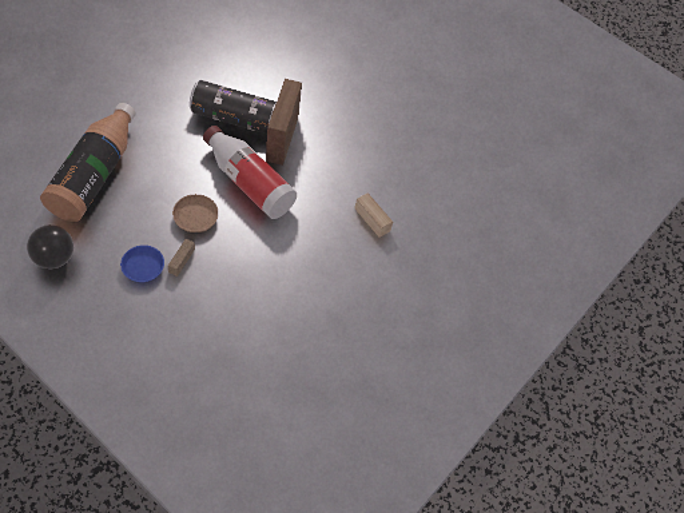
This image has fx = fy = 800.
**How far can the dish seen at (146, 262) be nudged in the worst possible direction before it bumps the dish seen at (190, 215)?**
47mm

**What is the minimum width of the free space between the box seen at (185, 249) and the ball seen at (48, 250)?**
127mm

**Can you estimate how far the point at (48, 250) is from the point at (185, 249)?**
178mm

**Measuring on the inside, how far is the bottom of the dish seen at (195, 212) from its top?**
11mm

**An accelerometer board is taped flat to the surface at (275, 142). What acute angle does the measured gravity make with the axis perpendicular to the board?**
90°

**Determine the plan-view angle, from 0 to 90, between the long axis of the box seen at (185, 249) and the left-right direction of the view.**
67°

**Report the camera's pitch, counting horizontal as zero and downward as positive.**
57°

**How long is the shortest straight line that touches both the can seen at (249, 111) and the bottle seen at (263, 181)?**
25mm

